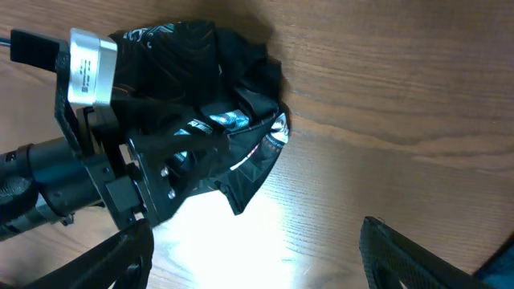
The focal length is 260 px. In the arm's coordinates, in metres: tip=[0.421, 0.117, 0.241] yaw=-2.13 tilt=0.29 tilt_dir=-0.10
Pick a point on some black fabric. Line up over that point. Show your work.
Black fabric: pixel (189, 65)
Where the gripper would land: (280, 139)
Error right in the image ≈ -0.099 m
Error up in the image ≈ 0.086 m
Image right, in the arm's axes = (cos(yaw), sin(yaw)) = (cos(-2.13), sin(-2.13)) = (-0.531, -0.848)
Image up, in the arm's axes = (-sin(yaw), cos(yaw)) = (0.848, -0.531)
Move = error right · image right + error up · image up = -0.099 · (-0.531, -0.848) + 0.086 · (0.848, -0.531) = (0.125, 0.038) m
New position = tip + move = (0.421, 0.117) + (0.125, 0.038) = (0.546, 0.155) m
Length of the move = √(0.125² + 0.038²) = 0.131 m
Already lined up (within 0.02 m)? 0.131 ≥ 0.02, so no
